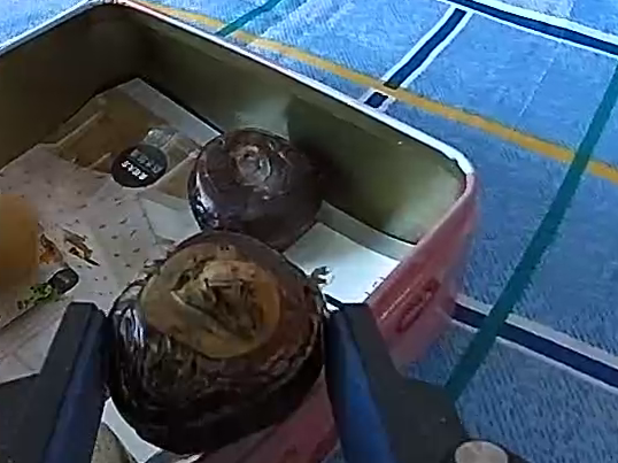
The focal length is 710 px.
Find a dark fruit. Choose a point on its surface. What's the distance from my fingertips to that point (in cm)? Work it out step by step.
Where the fingertips would meet: pixel (217, 333), depth ≈ 12.9 cm
Dark fruit: pixel (218, 336), depth ≈ 10.7 cm
Forward = object depth - fingertip depth = 10.7 - 12.9 = -2.2 cm
Right of the fingertips ≈ 0.0 cm
Down from the fingertips ≈ -0.6 cm
Straight-line distance = sqrt(forward^2 + right^2 + down^2) = sqrt((-2.2)^2 + 0.0^2 + (-0.6)^2) = 2.3 cm
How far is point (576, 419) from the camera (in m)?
0.151
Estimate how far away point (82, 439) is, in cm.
9.4
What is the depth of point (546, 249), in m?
0.195
